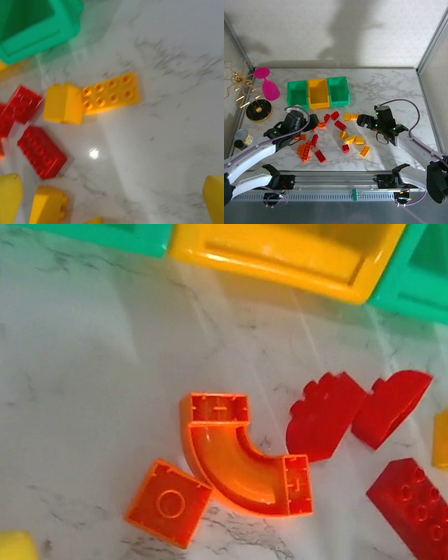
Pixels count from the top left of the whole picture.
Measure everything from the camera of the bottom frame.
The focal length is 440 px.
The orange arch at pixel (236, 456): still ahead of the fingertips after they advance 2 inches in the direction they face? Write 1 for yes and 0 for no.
1
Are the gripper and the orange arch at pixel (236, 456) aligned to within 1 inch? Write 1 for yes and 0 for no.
0
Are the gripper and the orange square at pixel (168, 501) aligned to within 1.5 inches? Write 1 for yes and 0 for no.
0
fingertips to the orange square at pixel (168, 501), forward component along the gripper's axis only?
3.4 inches
